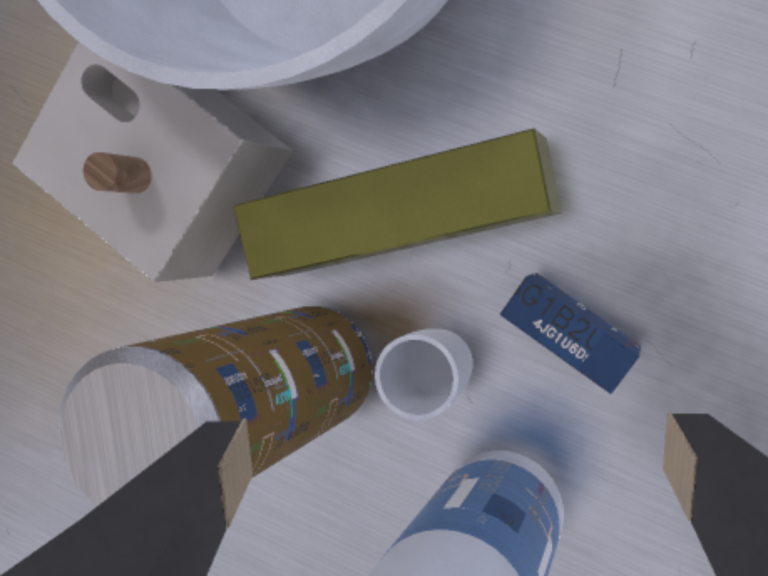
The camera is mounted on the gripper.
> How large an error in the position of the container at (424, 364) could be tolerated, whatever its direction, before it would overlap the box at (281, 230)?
3.3cm.
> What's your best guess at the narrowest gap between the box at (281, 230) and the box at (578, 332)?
2.1cm.
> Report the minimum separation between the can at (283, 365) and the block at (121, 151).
3.6cm.
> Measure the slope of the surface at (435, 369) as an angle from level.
0 degrees.
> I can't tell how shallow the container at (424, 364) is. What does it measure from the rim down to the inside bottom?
3.1cm.
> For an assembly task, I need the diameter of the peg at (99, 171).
1.4cm.
